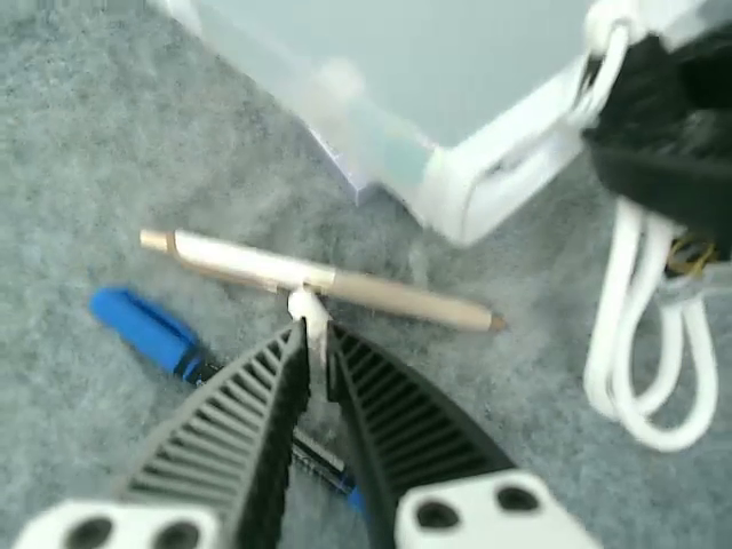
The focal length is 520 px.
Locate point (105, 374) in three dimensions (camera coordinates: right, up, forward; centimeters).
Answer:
(-9.9, -3.7, 19.9)

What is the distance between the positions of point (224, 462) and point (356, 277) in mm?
128

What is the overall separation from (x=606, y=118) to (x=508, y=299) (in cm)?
9.8

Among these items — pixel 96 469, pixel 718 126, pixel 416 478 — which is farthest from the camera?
pixel 96 469

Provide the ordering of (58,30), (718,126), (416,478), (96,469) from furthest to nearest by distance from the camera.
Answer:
1. (58,30)
2. (96,469)
3. (718,126)
4. (416,478)

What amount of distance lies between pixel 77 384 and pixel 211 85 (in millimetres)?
145

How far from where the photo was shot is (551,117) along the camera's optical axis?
13.7 centimetres

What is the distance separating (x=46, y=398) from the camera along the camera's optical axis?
19.5 cm

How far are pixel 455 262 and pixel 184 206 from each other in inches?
4.69

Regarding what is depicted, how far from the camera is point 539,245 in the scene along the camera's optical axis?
0.223m

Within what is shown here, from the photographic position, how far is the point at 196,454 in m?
0.087

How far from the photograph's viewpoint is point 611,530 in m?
0.190

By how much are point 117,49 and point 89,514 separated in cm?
24.2

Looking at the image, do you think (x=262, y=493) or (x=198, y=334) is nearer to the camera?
(x=262, y=493)

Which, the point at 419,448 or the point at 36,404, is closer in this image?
the point at 419,448

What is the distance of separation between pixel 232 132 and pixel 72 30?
101 mm

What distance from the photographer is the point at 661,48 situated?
0.122m

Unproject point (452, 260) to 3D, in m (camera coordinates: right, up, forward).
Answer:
(0.038, 0.008, 0.220)

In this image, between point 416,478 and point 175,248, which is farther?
point 175,248

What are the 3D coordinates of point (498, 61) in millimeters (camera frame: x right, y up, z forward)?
(56, 91, 217)

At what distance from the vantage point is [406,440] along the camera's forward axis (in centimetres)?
9.1

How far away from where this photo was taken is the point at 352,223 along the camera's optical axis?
22.5 centimetres

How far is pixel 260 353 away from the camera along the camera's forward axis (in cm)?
11.7
